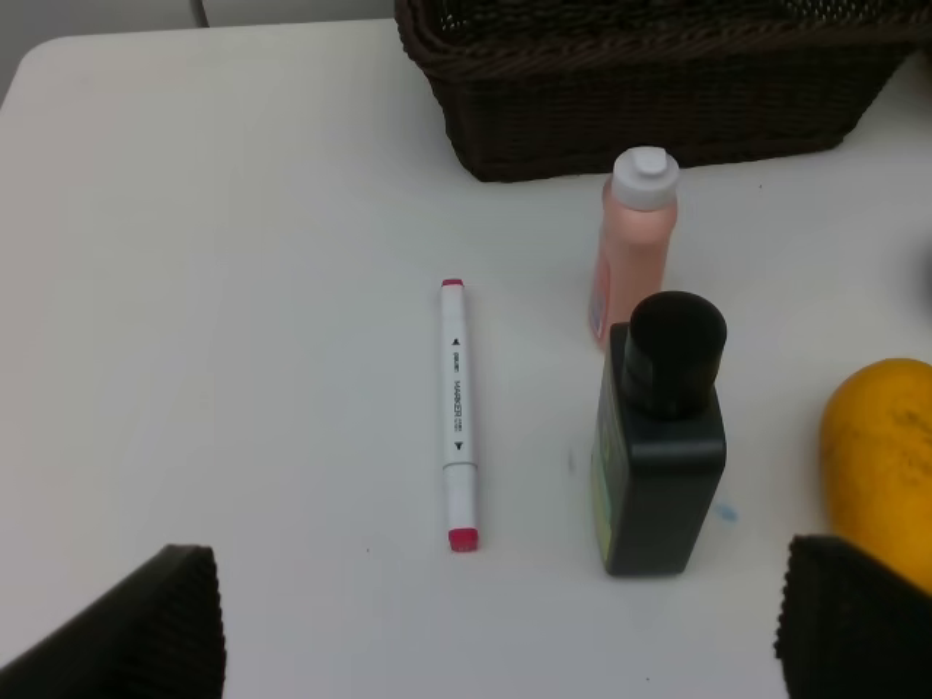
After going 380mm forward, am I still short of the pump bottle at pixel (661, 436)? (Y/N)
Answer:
N
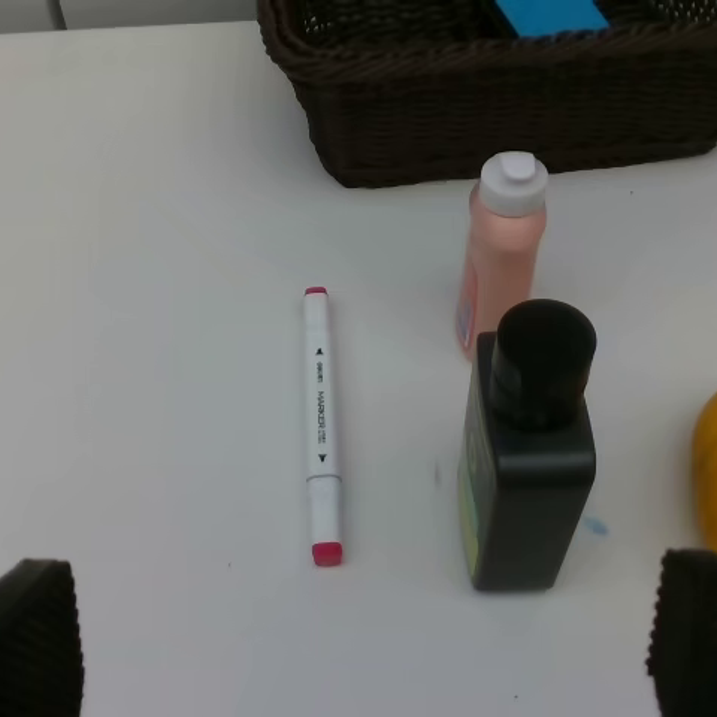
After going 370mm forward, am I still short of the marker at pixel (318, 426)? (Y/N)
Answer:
N
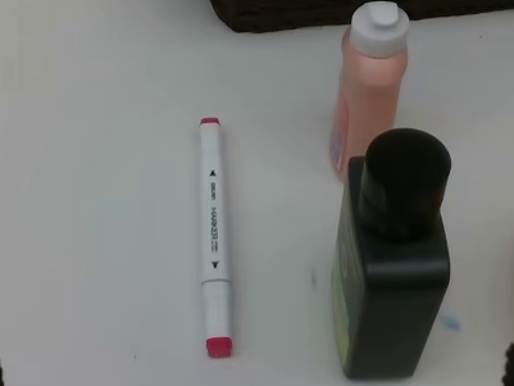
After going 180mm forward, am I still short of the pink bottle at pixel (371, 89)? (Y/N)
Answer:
Y
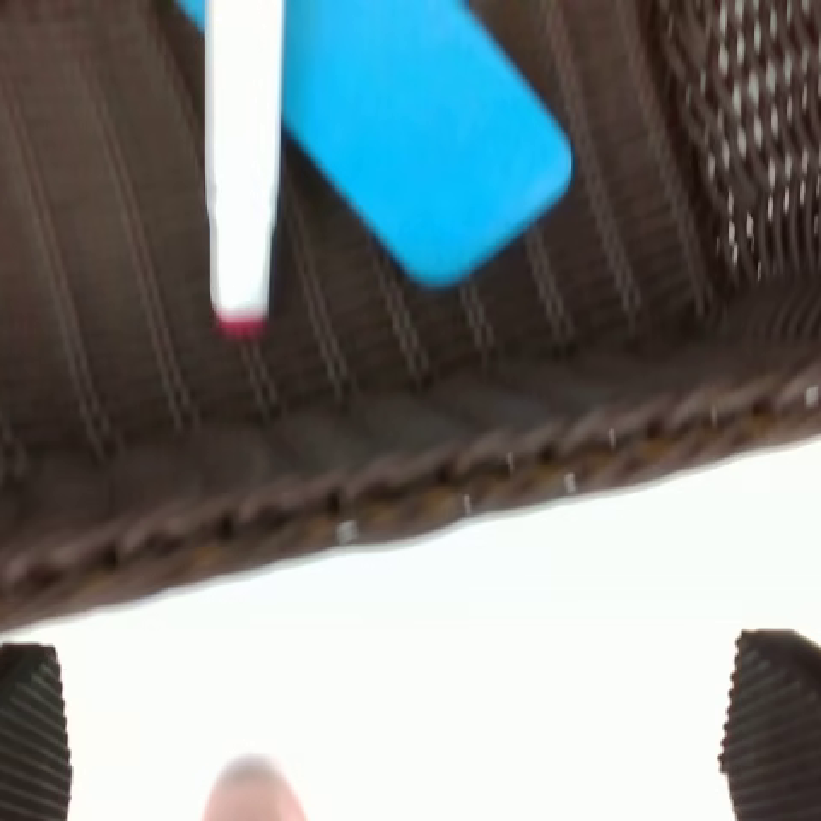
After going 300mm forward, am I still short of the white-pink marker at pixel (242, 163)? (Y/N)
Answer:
N
